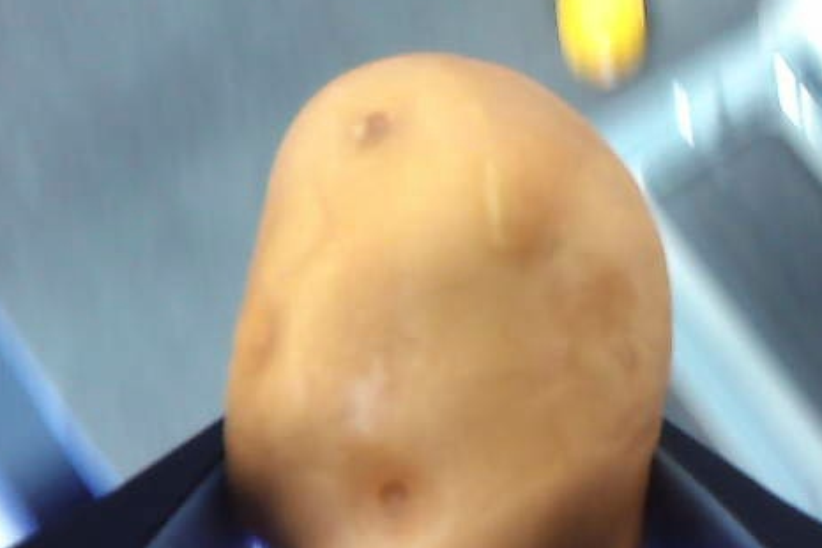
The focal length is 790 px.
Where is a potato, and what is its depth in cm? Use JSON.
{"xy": [453, 333], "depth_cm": 8.3}
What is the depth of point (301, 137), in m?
0.101
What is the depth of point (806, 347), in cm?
41.6
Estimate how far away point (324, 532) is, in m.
0.084
